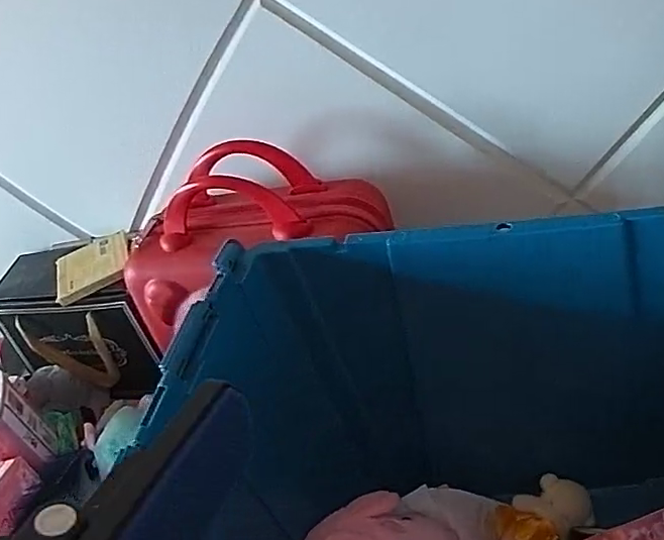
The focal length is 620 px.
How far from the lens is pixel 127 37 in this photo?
63.0 centimetres

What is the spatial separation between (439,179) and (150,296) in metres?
0.33

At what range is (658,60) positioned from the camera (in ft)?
1.77

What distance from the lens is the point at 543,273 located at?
1.302 feet

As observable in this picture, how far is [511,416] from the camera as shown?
1.567ft

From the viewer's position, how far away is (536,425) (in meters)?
0.48

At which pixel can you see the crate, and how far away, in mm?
(553, 315), 413 mm

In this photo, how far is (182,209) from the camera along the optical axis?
593mm

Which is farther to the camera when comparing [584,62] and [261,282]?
[584,62]

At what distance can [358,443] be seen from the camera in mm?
527

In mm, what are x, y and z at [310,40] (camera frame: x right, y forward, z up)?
(-29, 598, 226)

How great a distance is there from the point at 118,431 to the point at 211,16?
440mm

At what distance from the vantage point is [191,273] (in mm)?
600

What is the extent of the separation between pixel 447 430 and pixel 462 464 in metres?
0.05

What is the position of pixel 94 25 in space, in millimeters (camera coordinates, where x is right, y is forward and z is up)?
(-280, 628, 257)

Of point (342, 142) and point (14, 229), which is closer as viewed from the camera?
point (342, 142)

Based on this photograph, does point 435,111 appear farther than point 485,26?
Yes
